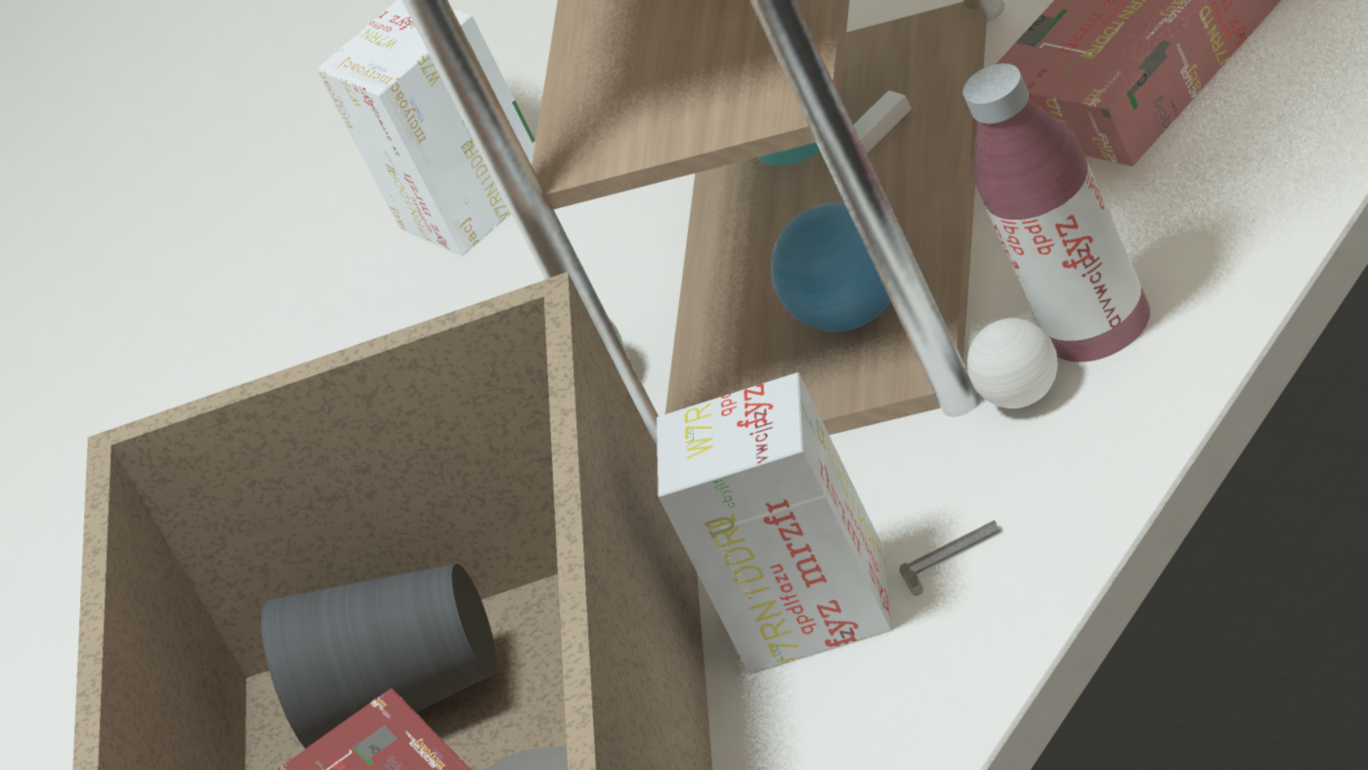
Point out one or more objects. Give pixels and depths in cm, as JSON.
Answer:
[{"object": "hex key", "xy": [943, 554], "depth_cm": 303.2}, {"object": "box", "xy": [420, 129], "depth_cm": 334.2}]

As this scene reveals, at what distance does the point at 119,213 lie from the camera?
3548mm

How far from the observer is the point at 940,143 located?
327.9cm

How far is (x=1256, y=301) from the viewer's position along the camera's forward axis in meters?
3.10

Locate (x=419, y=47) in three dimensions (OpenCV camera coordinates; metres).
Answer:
(-0.143, -0.183, 3.337)

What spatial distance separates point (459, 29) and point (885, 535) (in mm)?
333

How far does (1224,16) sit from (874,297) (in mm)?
258

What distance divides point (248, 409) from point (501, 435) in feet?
0.42

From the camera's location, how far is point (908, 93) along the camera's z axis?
3325 mm

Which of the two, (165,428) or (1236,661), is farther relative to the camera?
(1236,661)

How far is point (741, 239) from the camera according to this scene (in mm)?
3282

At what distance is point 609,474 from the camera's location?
2975 millimetres

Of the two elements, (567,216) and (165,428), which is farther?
(567,216)

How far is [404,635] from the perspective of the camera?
9.971ft

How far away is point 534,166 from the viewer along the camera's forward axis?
3.08m

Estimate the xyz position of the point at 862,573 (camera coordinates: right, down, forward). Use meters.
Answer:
(0.087, 0.091, 2.986)

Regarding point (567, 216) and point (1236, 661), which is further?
point (1236, 661)

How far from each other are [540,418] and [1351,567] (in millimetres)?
1095
